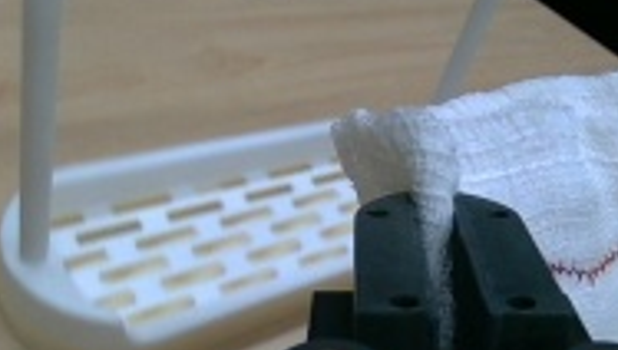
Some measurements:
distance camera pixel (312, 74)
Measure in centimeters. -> 37.9
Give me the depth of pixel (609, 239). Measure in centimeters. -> 13.0
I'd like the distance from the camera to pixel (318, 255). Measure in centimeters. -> 25.1
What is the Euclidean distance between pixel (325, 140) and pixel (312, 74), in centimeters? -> 9.2
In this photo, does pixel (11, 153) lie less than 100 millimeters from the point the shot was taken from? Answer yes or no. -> No
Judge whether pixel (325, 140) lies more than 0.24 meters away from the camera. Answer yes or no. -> Yes
